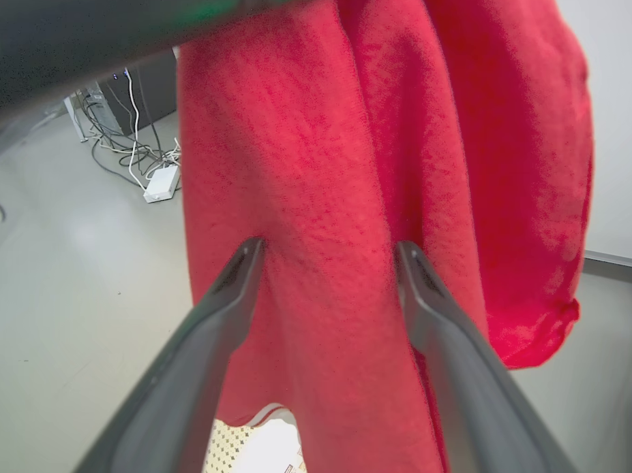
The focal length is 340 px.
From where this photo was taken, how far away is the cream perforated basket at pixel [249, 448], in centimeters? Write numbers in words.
fifty-two centimetres
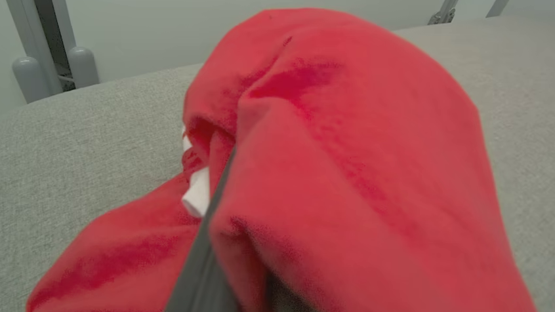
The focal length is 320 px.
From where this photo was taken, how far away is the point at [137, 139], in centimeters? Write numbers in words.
twenty-three centimetres
